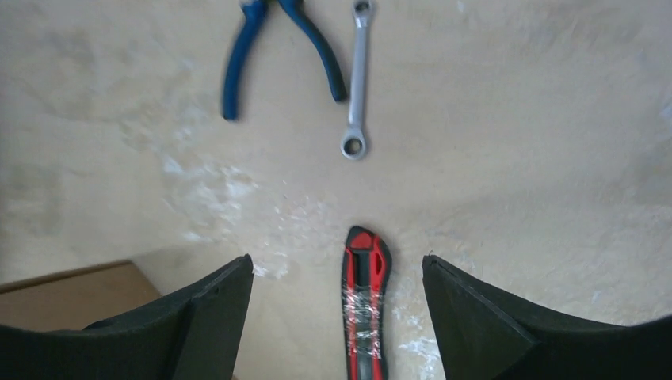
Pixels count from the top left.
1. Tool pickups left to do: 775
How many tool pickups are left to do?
775 pickups
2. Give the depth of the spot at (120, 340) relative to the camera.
roughly 6.0 cm
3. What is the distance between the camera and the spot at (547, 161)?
roughly 25.9 cm
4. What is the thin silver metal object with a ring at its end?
It is a wrench.
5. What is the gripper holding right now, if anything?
Nothing
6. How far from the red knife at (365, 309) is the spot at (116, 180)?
roughly 27.9 cm
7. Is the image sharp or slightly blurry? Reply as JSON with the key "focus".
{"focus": "slightly blurry"}
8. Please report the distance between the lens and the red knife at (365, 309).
roughly 26.8 cm
